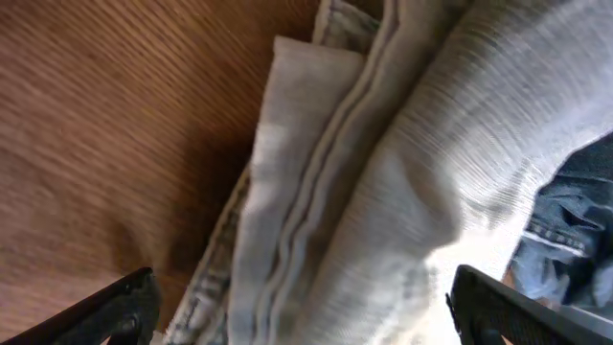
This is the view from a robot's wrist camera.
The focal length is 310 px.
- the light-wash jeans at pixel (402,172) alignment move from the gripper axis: 2.6 cm to the right and 3.5 cm up
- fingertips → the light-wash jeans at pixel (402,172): 4.4 cm
